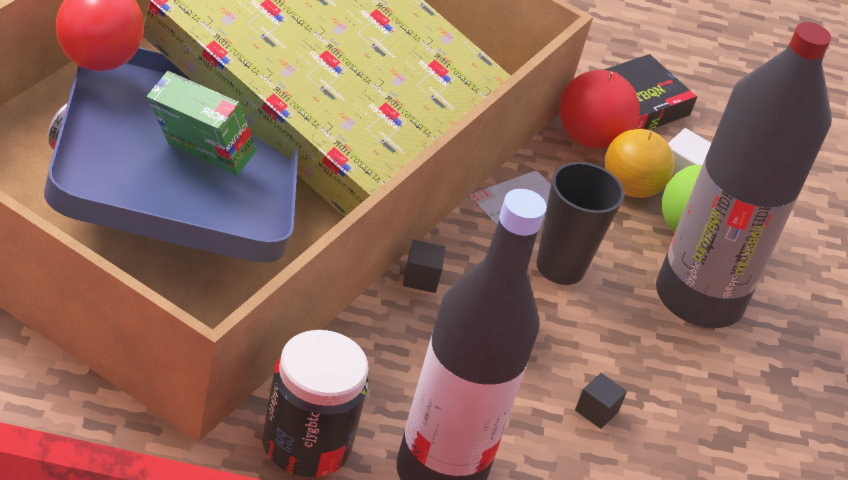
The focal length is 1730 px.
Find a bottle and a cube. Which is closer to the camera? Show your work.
Bottle: pixel (476, 356), depth ≈ 127.4 cm
Cube: pixel (424, 266), depth ≈ 154.6 cm
Compare the depths: 127.4 < 154.6
Answer: bottle
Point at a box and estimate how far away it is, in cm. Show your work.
Position in the image: (202, 122)
Opposite edges: (147, 97), (255, 147)
Size in the image = √((255 − 147)² + (147 − 97)²) = 119 px
Real size ≈ 10.4 cm
Distance = focal length × real size ÷ size in the image = 1730 × 10.4 ÷ 119 = 151.2 cm
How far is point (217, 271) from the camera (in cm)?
153.0
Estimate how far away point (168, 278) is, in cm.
151.3
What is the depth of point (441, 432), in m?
1.34
